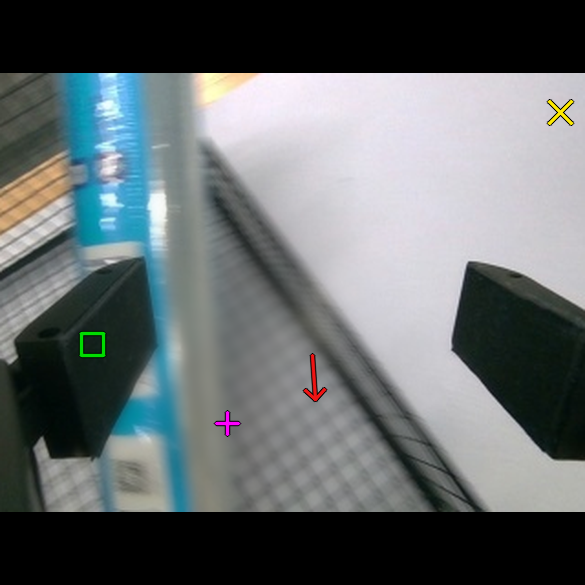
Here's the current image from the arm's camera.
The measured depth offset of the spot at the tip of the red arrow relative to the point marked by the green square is 18 centimeters.
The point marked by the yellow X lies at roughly 30 centimeters from the camera.
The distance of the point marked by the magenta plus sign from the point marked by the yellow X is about 33 centimeters.
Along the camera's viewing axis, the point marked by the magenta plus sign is 25 centimeters out.
